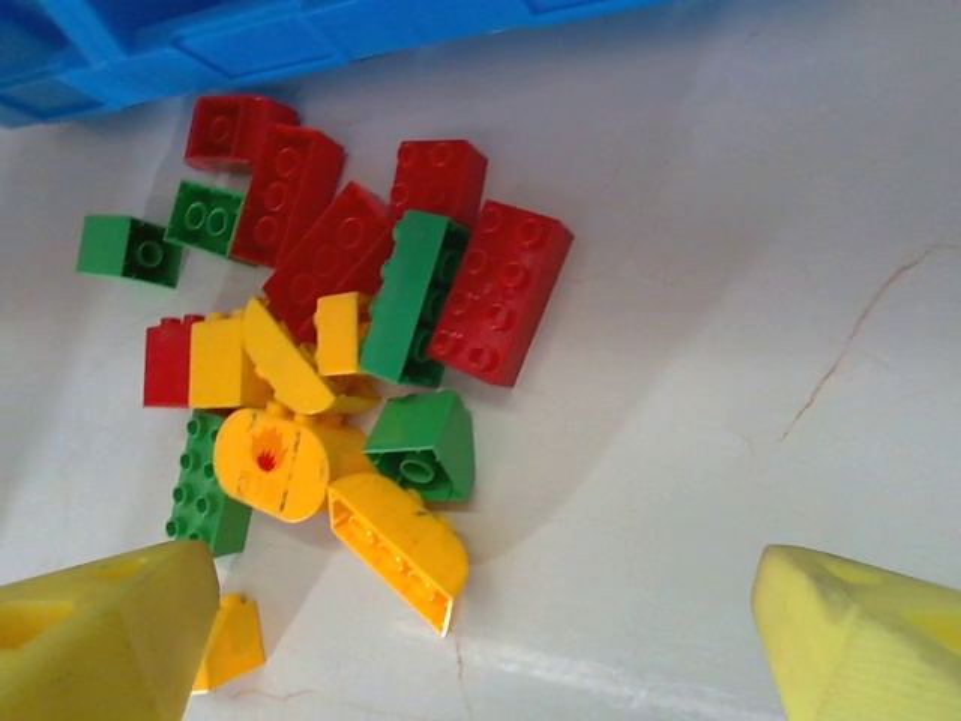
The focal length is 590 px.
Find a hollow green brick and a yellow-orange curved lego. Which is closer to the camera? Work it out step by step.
Hollow green brick: at (122, 247), depth ~ 29.2 cm
Yellow-orange curved lego: at (409, 544), depth ~ 20.6 cm
Compare the depths: 20.6 < 29.2
Closer to the camera: yellow-orange curved lego
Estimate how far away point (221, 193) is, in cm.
27.9
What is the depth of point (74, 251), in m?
0.363
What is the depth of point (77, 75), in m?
0.284
